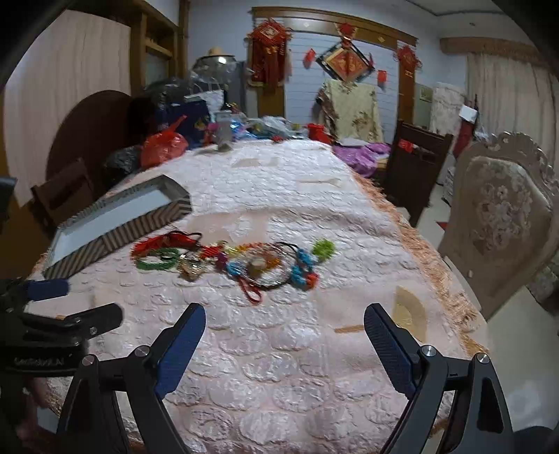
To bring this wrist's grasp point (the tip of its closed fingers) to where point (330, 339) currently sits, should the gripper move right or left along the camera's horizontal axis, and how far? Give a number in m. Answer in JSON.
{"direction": "right", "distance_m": 0.043}

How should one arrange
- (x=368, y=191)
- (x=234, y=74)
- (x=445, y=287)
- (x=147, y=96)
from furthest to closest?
(x=234, y=74) > (x=147, y=96) > (x=368, y=191) > (x=445, y=287)

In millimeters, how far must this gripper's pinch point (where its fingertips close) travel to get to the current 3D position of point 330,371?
78

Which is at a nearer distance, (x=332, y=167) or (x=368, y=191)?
(x=368, y=191)

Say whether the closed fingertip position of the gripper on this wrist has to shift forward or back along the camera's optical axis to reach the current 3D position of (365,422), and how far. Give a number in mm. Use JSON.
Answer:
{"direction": "back", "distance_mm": 18}

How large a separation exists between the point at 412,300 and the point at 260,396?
0.599ft

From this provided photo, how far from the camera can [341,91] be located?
7.486 feet

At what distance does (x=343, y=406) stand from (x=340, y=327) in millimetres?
75

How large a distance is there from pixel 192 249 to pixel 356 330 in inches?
9.11

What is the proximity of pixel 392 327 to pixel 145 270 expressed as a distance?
289 mm

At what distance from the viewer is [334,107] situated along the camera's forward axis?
240.0 cm

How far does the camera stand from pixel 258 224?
1.090 feet

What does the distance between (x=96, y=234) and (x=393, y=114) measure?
3.728 meters

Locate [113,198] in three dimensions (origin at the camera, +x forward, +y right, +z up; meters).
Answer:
(0.412, -0.425, 0.126)

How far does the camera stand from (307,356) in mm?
164

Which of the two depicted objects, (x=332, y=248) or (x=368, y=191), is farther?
(x=368, y=191)

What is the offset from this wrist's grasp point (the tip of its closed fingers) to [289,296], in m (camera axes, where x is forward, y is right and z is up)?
(0.089, 0.007, -0.014)

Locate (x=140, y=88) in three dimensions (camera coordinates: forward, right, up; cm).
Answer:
(116.3, -121.0, 137.4)

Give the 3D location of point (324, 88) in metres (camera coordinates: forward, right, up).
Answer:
(2.252, 0.572, 2.131)

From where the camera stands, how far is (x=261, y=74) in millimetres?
2102

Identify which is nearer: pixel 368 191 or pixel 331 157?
pixel 368 191

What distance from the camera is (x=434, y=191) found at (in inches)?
99.57

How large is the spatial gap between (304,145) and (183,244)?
72.5 centimetres

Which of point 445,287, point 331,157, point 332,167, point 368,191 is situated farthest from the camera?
point 331,157

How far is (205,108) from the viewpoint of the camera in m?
0.844

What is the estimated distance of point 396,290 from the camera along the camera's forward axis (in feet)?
0.712

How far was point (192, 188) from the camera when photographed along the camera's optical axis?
0.483 meters
